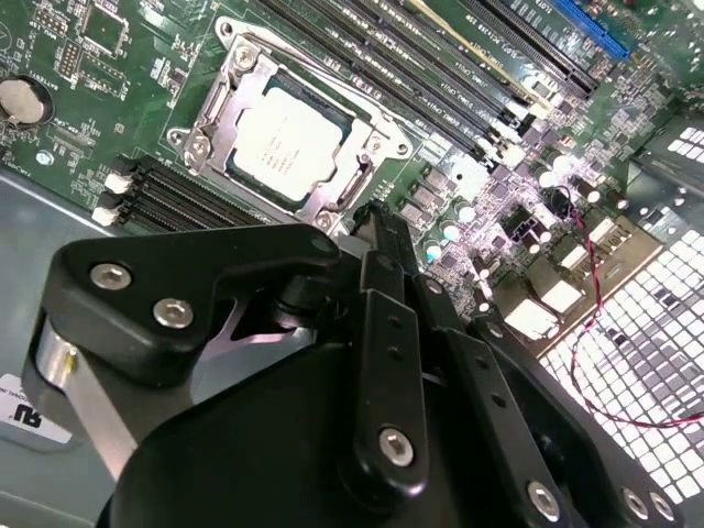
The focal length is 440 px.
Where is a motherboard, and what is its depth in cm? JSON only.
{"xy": [492, 118], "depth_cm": 20.2}
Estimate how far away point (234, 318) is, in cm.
10.1
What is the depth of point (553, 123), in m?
0.206
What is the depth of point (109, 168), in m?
0.221
